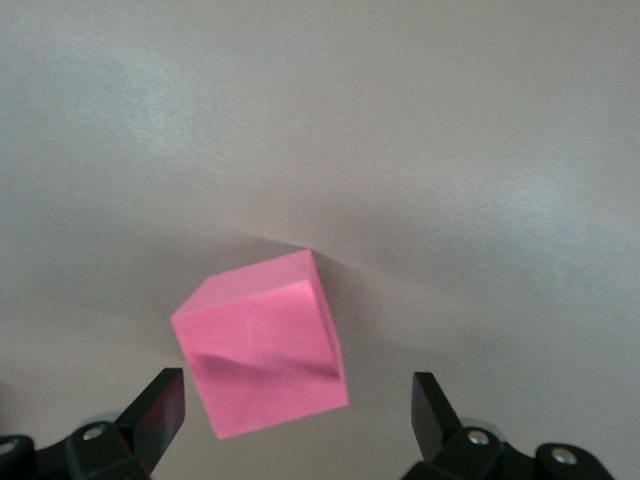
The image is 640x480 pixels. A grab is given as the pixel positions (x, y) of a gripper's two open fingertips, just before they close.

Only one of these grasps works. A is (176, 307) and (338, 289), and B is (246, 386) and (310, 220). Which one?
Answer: A

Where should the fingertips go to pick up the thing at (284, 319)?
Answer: [[187, 369], [358, 309]]

